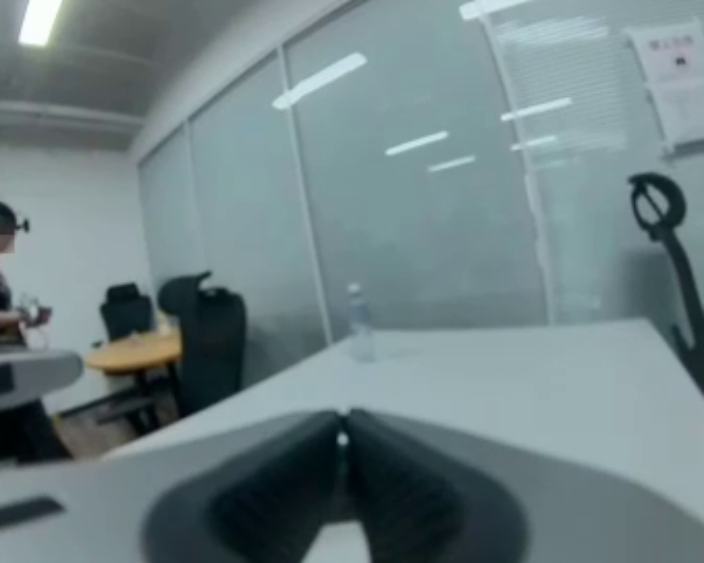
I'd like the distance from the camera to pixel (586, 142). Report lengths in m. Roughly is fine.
Around 0.92m
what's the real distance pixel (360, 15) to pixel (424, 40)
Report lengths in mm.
Around 415mm
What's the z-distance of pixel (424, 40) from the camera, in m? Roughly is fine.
Around 1.15m
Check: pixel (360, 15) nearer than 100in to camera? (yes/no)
Yes
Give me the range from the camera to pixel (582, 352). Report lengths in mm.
Around 647mm
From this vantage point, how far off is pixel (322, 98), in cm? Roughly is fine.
Around 147cm
